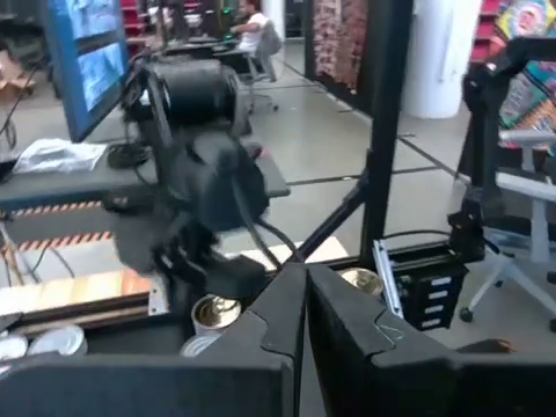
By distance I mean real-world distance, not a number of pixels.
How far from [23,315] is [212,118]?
612 mm

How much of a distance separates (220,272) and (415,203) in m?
2.650

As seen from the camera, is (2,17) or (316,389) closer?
(316,389)

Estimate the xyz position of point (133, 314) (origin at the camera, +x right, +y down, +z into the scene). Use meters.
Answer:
(-0.274, 0.201, 0.701)

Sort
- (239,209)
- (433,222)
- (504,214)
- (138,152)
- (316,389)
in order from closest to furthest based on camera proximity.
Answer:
(239,209)
(316,389)
(138,152)
(504,214)
(433,222)

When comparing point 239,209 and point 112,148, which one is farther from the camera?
point 112,148

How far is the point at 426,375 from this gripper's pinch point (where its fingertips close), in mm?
69

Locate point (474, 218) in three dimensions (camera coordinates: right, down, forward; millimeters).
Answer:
(406, 21, 781)

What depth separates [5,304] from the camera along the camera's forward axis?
0.731 m

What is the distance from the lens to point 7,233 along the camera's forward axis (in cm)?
100.5

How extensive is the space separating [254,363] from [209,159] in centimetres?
29.3

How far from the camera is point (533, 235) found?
149.2cm

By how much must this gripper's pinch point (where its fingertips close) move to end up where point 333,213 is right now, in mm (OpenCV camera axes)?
(95, -10, 599)

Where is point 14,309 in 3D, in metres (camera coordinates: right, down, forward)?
(-0.515, 0.198, 0.714)

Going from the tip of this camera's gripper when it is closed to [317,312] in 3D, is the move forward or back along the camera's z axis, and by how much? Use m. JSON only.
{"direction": "back", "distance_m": 0.024}

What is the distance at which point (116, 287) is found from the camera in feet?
2.531

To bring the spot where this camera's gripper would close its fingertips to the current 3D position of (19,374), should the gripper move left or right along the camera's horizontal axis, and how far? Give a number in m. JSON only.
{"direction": "left", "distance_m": 0.032}

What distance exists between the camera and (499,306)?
5.865ft

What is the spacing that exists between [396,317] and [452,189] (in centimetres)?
323.0

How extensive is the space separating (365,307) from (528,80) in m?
2.942

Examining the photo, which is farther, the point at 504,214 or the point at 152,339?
the point at 504,214

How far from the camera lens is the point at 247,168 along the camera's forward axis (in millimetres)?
319

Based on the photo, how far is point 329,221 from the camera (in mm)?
709

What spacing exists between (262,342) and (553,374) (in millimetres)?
39

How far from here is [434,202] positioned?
9.269 ft

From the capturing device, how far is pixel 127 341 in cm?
66.0

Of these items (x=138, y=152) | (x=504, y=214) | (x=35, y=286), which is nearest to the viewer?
(x=35, y=286)
